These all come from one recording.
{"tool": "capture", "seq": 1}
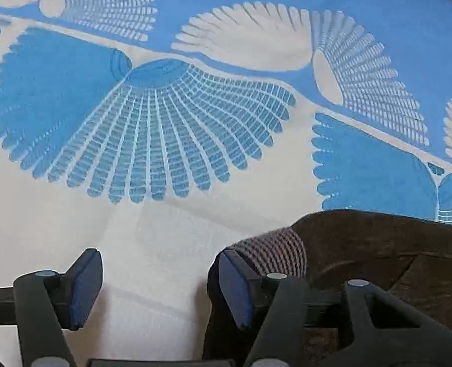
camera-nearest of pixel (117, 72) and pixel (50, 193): Pixel (50, 193)
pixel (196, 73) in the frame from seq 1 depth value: 0.333 meters
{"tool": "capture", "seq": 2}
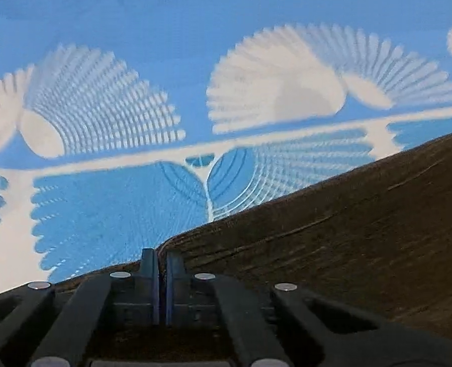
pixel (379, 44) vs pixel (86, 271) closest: Pixel (86, 271)
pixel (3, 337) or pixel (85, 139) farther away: Pixel (85, 139)
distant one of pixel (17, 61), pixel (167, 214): Pixel (17, 61)
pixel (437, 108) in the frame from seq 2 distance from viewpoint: 0.338 meters
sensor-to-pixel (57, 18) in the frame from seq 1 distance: 0.347 meters
